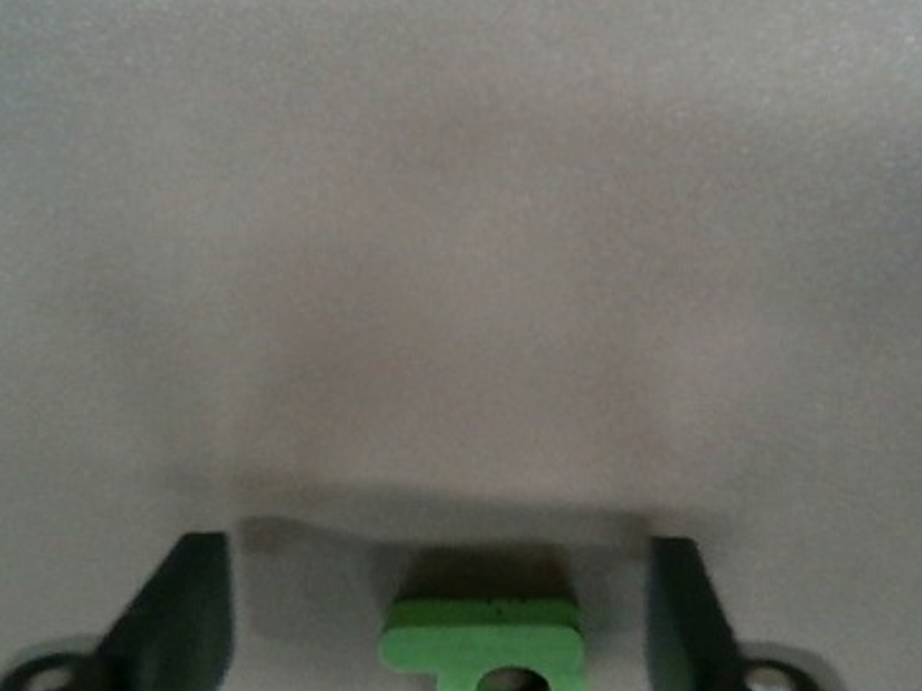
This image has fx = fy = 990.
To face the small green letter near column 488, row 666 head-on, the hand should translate 1 cm right and 0 cm down.
